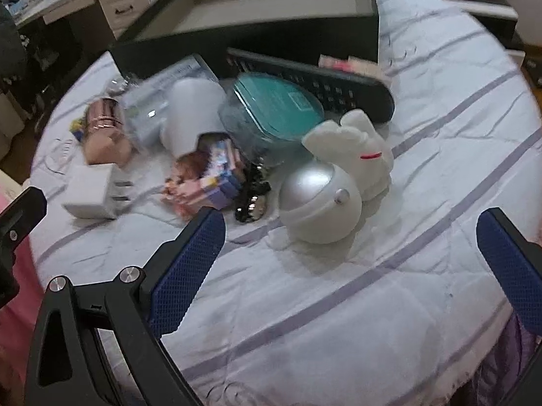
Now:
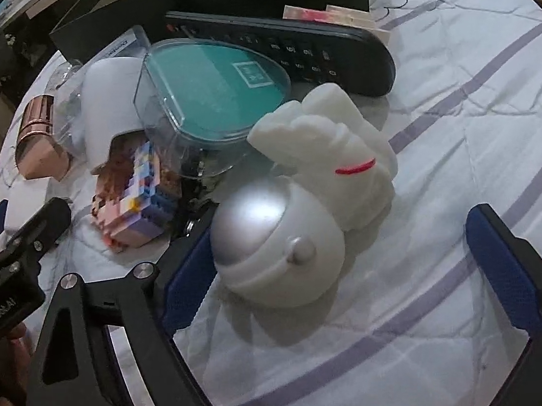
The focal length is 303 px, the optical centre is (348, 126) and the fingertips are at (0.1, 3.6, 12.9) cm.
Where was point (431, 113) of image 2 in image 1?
[418, 135]
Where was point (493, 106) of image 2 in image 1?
[460, 132]
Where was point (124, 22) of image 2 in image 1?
[183, 50]
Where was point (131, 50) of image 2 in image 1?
[196, 73]
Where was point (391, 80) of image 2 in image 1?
[391, 113]
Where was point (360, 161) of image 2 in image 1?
[375, 152]
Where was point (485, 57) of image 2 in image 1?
[459, 98]
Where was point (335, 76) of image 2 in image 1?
[355, 107]
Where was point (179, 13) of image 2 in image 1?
[239, 52]
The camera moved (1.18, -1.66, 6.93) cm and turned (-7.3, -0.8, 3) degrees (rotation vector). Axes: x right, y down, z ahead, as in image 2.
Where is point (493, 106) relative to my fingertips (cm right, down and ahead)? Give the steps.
Same point in image 1: (460, 132)
Lens distortion: too large to triangulate
Depth by eye ≈ 13.9 cm
Right of the camera ≈ 7.2 cm
Down from the camera ≈ -1.0 cm
From the fingertips = (right, down, depth) − fingertips = (7.2, -1.0, 13.9) − (0.1, 3.6, 12.9) = (7.1, -4.6, 1.0) cm
Between the fingers? no
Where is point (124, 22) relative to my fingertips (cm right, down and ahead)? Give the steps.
Same point in image 1: (183, 50)
Lens distortion: too large to triangulate
Depth by eye ≈ 17.0 cm
Right of the camera ≈ -16.8 cm
Down from the camera ≈ -7.7 cm
From the fingertips = (right, down, depth) − fingertips = (-16.8, -7.7, 17.0) − (0.1, 3.6, 12.9) = (-16.9, -11.3, 4.1) cm
Between the fingers? no
